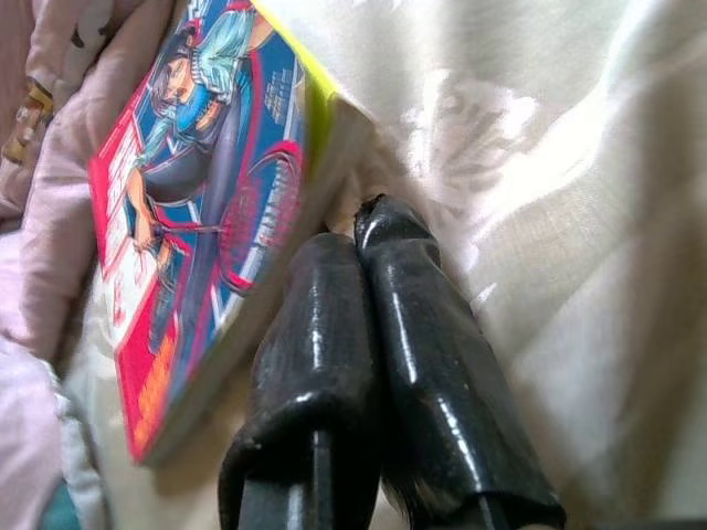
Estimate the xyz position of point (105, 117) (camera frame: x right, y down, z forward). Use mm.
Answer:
(-161, -92, 286)

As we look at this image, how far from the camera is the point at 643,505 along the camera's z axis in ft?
0.238

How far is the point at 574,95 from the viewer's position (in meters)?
0.090

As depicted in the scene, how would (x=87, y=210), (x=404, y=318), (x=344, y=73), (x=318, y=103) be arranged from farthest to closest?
(x=87, y=210)
(x=344, y=73)
(x=318, y=103)
(x=404, y=318)

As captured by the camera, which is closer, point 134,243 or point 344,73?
point 344,73

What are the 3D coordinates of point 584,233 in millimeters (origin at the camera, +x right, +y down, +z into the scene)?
(44, -5, 84)

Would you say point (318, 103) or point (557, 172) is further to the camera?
point (318, 103)

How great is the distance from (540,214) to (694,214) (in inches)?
0.98

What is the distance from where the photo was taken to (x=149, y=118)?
0.720 ft

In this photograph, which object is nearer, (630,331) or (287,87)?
(630,331)

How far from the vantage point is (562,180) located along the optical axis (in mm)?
88

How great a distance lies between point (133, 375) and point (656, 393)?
0.164m

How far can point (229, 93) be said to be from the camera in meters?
0.157

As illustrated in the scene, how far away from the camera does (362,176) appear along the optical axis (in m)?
0.120

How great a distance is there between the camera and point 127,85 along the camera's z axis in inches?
11.48

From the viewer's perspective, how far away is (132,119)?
0.241 metres

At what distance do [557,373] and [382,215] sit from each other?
47 millimetres

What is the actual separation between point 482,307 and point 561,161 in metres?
0.034

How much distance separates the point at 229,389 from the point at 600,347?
11.0cm

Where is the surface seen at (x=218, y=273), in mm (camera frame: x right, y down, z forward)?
(-41, 4, 134)

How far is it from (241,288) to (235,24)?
0.365 feet

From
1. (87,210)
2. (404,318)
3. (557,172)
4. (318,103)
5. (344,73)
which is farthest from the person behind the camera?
(87,210)

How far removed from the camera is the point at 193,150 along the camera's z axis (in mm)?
169
